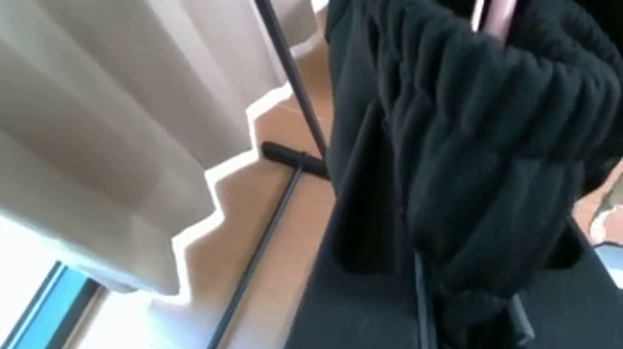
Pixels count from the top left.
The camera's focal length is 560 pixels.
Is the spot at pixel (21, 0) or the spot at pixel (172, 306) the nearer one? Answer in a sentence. Between the spot at pixel (21, 0) and the spot at pixel (172, 306), the lens is nearest to the spot at pixel (21, 0).
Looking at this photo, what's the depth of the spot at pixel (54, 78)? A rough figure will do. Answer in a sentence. In this image, the depth of the spot at pixel (54, 78) is roughly 90 cm.
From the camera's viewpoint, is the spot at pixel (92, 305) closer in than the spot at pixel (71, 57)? Nope
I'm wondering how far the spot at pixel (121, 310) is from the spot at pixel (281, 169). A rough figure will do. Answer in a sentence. The distance separating the spot at pixel (281, 169) and the spot at pixel (121, 310) is roughly 52 cm.
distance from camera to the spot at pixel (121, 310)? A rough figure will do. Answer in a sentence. The camera sees the spot at pixel (121, 310) at a depth of 148 cm.
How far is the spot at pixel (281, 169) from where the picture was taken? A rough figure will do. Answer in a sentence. The camera is separated from the spot at pixel (281, 169) by 155 cm.
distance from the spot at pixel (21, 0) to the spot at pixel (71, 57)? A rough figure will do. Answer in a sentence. The spot at pixel (21, 0) and the spot at pixel (71, 57) sit about 13 cm from each other.
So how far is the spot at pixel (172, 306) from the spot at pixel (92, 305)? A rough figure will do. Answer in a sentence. distance from the spot at pixel (172, 306) to the spot at pixel (92, 305) is roughly 21 cm
